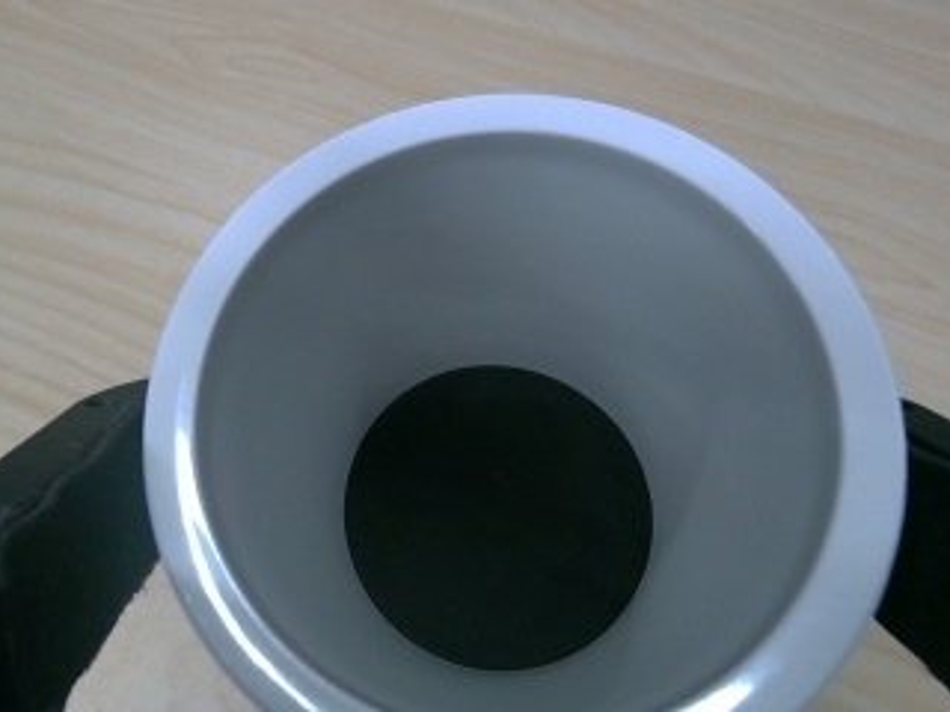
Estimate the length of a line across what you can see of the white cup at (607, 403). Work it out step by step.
Real span ≈ 8.0 cm
Edge pixels: (149, 403), (898, 403)
Span in the image = 898 − 149 = 749 px
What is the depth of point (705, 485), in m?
0.095
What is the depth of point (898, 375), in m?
0.167
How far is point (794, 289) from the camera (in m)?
0.072
